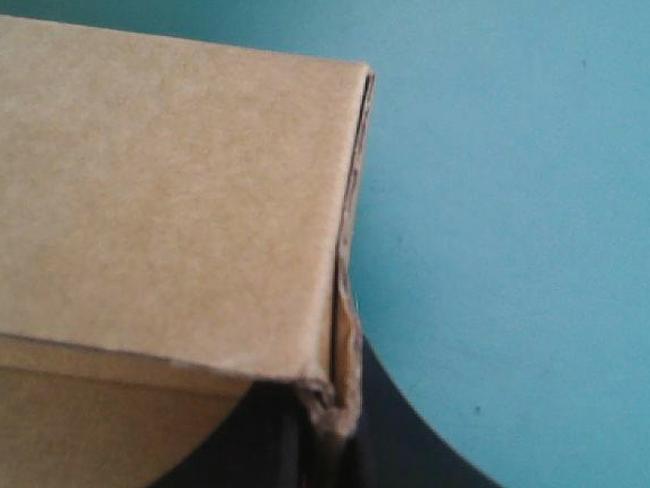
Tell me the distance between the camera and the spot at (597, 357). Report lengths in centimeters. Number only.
26.1
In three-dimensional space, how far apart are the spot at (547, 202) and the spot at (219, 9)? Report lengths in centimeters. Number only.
18.4
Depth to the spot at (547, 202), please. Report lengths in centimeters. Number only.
26.6
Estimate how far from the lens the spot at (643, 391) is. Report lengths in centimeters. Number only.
25.9
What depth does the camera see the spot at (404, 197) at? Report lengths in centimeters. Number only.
26.9
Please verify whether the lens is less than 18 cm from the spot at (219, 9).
no
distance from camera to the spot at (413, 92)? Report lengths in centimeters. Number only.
26.8
